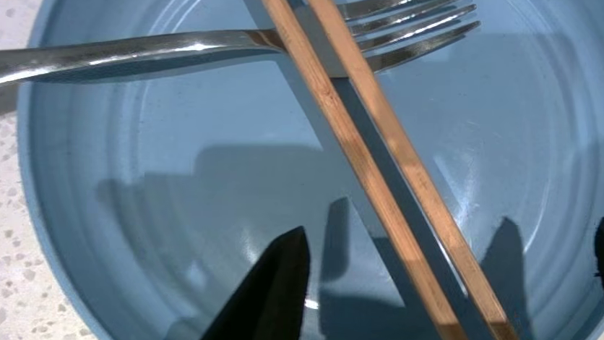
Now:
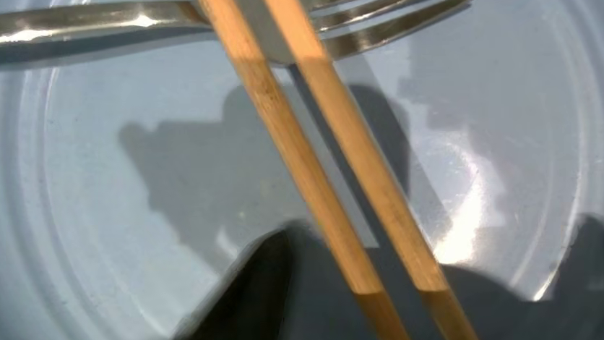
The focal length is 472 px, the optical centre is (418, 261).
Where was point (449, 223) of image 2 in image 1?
[454, 199]
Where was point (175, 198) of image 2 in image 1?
[238, 182]
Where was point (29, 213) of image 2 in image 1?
[128, 192]
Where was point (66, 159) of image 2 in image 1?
[154, 151]
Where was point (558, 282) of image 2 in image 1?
[541, 244]
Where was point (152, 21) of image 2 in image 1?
[225, 44]
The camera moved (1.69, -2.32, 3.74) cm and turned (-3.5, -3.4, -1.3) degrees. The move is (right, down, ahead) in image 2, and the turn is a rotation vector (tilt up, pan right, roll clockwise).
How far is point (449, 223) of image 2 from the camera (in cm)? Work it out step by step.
Match in image 1: (454, 199)
Lens distortion: small
With the camera's turn undone = (454, 199) rotated by (3.5, 3.4, 1.3) degrees = (485, 170)
Parallax in y = 170 - 223 = -53 px
Pixels from centre = 170 - 261 = -91 px
Depth = (focal length * move down - pixels from centre * move ahead) / parallax = (472 * (-2.32) - (-91) * 3.74) / (-53) = (-1095.04 - (-340.34)) / (-53) = -754.7 / (-53) = 14.2 cm
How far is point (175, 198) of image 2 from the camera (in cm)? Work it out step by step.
Match in image 1: (238, 182)
Lens distortion: small
With the camera's turn undone = (238, 182) rotated by (3.5, 3.4, 1.3) degrees = (270, 150)
Parallax in x = 270 - 175 = 95 px
Pixels from centre = 270 - 418 = -148 px
Depth = (focal length * move right - pixels from centre * move ahead) / parallax = (472 * 1.69 - (-148) * 3.74) / 95 = (797.68 - (-553.52)) / 95 = 1351.2 / 95 = 14.2 cm
